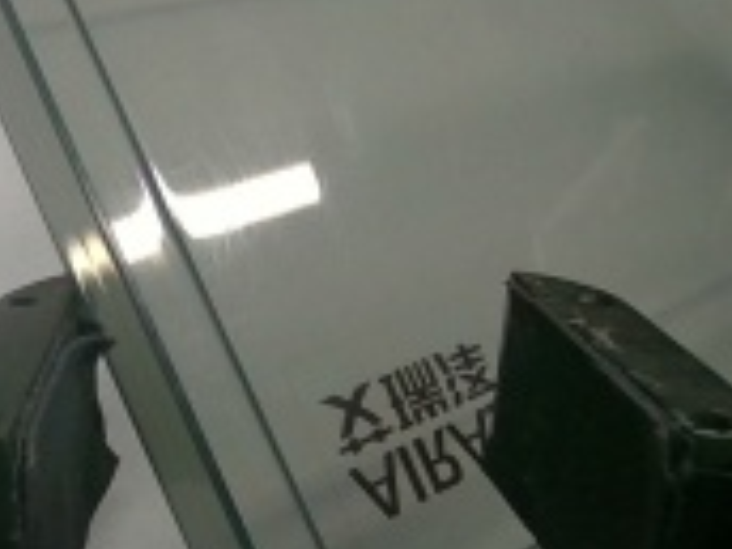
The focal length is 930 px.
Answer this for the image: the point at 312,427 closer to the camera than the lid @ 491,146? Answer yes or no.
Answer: Yes.
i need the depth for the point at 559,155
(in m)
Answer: Close to 0.184 m.
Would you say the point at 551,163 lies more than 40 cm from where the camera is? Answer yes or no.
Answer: No.
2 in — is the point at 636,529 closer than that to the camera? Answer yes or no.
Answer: No.
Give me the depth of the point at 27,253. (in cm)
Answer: About 12.0 cm from the camera.
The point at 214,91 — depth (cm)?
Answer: It's 14.5 cm away.
